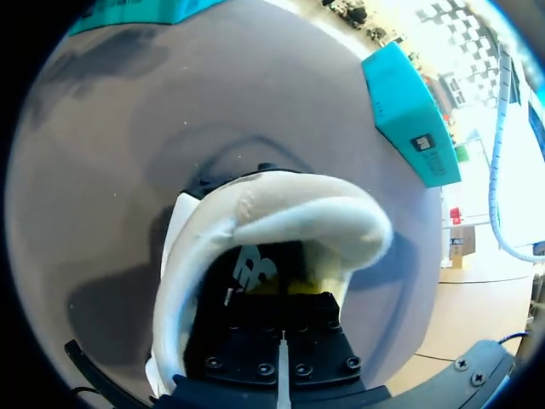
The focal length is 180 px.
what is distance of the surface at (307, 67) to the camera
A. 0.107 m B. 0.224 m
B. 0.224 m

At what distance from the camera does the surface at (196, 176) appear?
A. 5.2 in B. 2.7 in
A. 5.2 in

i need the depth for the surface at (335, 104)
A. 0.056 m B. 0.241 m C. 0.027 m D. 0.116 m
B. 0.241 m

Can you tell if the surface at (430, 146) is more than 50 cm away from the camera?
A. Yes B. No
B. No

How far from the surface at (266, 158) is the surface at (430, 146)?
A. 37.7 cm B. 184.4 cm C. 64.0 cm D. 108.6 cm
A. 37.7 cm

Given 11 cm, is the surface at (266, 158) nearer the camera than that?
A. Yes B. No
B. No

